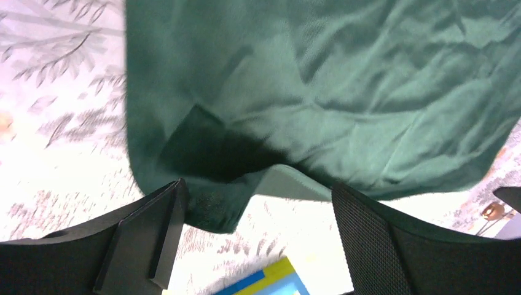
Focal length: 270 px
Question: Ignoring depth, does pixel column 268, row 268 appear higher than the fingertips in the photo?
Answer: No.

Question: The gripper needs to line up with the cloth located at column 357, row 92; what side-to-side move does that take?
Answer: My estimate is 7.8 cm right.

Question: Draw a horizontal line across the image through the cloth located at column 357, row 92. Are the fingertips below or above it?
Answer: The fingertips appear below the cloth located at column 357, row 92 in the image.

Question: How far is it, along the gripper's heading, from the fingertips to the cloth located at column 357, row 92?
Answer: The cloth located at column 357, row 92: 8.9 cm.

